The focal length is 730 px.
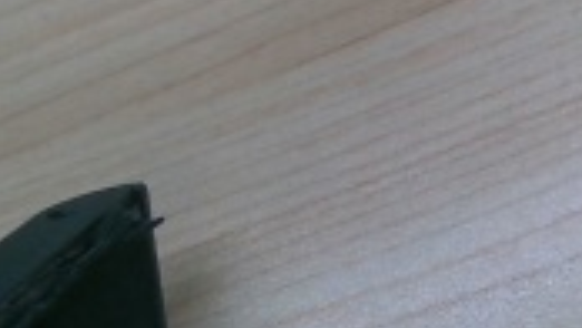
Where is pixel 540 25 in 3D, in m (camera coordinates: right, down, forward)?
(0.041, -0.023, 0.114)

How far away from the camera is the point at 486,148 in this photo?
0.350 feet

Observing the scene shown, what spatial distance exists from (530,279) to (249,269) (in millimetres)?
40

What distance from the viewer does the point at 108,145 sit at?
0.119m

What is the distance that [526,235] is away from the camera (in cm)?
9.9

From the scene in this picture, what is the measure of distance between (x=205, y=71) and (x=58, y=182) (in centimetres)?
2.8

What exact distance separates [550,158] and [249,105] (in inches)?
1.87

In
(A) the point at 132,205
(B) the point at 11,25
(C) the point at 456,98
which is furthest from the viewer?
(B) the point at 11,25

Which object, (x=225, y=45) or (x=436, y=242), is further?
(x=225, y=45)

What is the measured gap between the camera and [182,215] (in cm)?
11.2

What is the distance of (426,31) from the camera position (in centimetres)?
11.8

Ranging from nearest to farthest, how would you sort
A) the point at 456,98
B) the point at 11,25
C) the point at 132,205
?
the point at 132,205, the point at 456,98, the point at 11,25

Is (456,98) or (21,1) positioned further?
(21,1)

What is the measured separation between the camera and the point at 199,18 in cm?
12.7

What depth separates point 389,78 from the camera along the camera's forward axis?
0.115m

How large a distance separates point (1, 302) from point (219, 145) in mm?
53

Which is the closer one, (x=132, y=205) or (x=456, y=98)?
(x=132, y=205)

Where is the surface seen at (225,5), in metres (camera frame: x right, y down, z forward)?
(-0.010, -0.027, 0.128)

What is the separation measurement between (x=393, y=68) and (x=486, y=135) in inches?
0.75

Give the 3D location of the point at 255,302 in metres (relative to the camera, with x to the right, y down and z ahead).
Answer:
(-0.004, 0.019, 0.103)

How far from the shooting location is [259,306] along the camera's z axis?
0.338ft

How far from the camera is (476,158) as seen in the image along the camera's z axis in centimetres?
10.6

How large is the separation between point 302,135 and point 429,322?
35 millimetres
